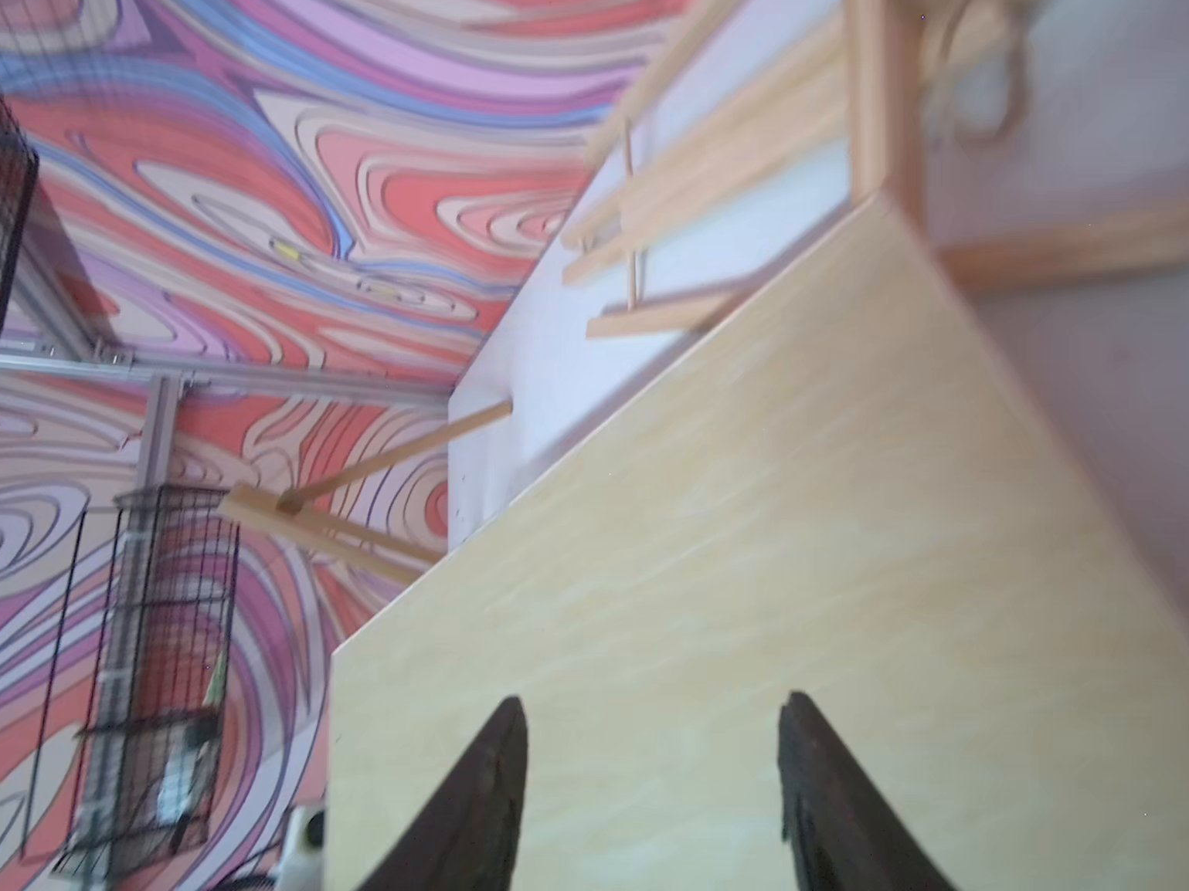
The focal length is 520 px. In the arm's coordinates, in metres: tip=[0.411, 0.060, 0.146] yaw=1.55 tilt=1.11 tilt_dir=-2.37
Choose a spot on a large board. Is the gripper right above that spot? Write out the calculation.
Large board: pixel (829, 522)
Where the gripper would land: (907, 670)
Offset right in the picture ≈ -0.018 m
Offset up in the picture ≈ 0.038 m
Picture right, in the arm's axes = (cos(yaw), sin(yaw)) = (cos(1.55), sin(1.55)) = (0.021, 1.000)
Picture up, in the arm's axes = (-sin(yaw), cos(yaw)) = (-1.000, 0.021)
Move = offset right * picture right + offset up * picture up = -0.018 * (0.021, 1.000) + 0.038 * (-1.000, 0.021) = (-0.038, -0.017) m
Goal = tip + move = (0.411, 0.060) + (-0.038, -0.017) = (0.373, 0.043) m
Distance to move = sqrt((-0.038)^2 + (-0.017)^2) = 0.042 m
Lined up (within 0.02 m)? 0.042 >= 0.02, so no
